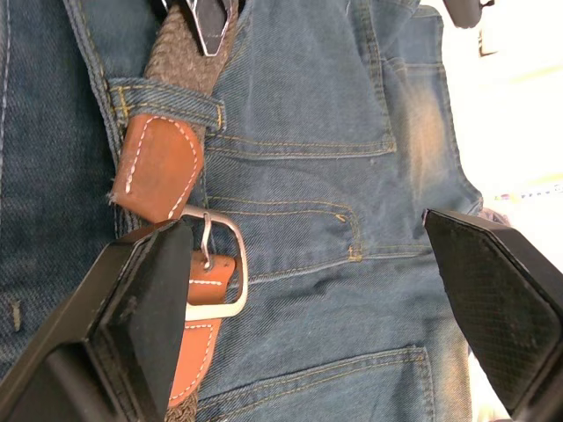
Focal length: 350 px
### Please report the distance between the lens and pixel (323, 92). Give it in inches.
About 9.6 inches

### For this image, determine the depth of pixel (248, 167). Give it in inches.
About 7.2 inches

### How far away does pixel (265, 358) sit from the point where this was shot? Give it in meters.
About 0.181 meters

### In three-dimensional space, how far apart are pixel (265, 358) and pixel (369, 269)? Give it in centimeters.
About 10.9 centimeters

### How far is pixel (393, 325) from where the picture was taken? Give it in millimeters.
About 268 millimeters

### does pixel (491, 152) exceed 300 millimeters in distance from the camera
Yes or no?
Yes

